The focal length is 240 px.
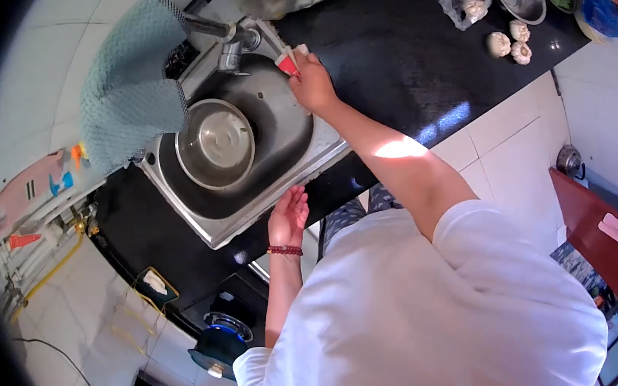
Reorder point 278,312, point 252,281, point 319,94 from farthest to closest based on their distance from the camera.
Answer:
point 252,281 > point 278,312 > point 319,94

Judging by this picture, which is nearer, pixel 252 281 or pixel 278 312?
pixel 278 312

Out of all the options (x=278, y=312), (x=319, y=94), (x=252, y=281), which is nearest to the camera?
(x=319, y=94)

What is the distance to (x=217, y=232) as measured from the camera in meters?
0.647

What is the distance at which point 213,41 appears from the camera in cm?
42.8

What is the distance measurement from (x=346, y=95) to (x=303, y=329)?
455mm

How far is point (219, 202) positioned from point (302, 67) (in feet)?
1.672

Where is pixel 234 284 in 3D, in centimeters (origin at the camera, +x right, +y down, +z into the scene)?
(-27.3, 32.0, 77.4)

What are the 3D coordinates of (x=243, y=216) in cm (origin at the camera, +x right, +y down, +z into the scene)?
(-17.3, 6.1, 61.2)

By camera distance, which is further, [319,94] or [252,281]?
[252,281]

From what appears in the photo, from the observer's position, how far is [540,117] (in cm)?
93.0

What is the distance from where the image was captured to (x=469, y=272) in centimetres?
16.2

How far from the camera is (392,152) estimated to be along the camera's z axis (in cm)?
30.3

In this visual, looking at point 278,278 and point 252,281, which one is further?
point 252,281

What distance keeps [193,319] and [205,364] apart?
28.6 centimetres

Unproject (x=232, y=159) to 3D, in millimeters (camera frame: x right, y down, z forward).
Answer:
(-222, -94, 660)

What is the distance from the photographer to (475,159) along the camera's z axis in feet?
3.806

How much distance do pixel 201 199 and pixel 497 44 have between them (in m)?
0.938

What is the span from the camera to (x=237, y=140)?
0.658 meters

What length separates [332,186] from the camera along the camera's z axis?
21.95 inches

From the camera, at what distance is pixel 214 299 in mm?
858

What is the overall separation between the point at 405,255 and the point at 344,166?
1.027ft

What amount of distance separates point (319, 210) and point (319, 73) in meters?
0.323
